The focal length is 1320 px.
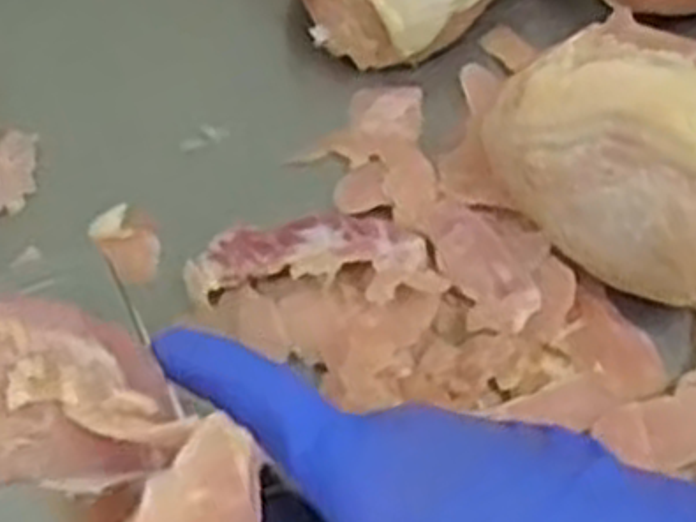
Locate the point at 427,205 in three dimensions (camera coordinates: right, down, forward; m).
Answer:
(0.038, -0.026, 0.625)

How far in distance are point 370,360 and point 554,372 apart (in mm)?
81

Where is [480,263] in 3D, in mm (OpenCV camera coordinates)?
(61, 1, 605)

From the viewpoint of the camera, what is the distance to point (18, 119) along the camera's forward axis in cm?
65.5

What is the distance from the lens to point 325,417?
1.142 ft

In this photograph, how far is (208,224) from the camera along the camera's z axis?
63.3 cm

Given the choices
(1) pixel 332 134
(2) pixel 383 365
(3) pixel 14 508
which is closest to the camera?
(3) pixel 14 508

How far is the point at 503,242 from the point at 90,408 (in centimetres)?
30.7

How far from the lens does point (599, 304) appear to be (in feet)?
1.962

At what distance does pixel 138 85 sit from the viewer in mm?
673

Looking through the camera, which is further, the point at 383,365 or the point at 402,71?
the point at 402,71

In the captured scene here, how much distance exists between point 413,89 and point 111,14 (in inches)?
6.45

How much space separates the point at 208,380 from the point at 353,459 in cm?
5.0

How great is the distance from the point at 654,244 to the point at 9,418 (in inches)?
12.65

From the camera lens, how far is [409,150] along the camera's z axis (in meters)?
0.642

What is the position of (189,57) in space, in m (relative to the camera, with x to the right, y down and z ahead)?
(-0.081, -0.105, 0.681)

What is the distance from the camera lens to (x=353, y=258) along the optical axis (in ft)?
1.972

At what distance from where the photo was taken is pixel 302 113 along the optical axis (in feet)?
2.180

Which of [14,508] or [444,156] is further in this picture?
[444,156]

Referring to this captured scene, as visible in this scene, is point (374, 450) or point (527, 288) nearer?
point (374, 450)

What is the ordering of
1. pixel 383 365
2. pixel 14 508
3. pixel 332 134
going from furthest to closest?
1. pixel 332 134
2. pixel 383 365
3. pixel 14 508

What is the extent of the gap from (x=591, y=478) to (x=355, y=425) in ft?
0.207

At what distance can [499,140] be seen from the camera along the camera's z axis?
1.926 ft
